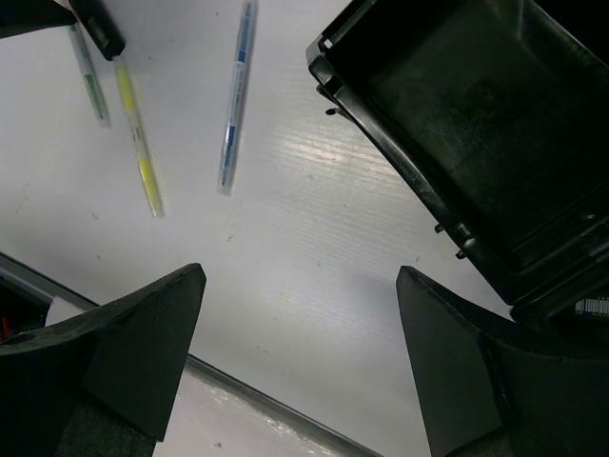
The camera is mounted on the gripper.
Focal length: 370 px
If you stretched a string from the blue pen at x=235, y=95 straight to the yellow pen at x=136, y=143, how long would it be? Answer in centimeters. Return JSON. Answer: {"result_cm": 11.3}
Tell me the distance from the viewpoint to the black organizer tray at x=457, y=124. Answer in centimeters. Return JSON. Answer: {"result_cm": 22.3}
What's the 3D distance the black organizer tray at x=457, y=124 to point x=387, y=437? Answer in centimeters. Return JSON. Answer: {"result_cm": 20.8}
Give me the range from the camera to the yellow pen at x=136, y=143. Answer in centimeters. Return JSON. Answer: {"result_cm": 33.4}
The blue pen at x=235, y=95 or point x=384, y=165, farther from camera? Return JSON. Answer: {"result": "blue pen at x=235, y=95"}
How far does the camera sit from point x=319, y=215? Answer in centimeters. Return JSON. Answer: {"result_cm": 26.5}
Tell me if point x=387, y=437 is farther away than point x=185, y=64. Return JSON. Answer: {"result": false}
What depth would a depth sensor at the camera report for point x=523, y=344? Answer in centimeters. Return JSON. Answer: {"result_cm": 7.2}
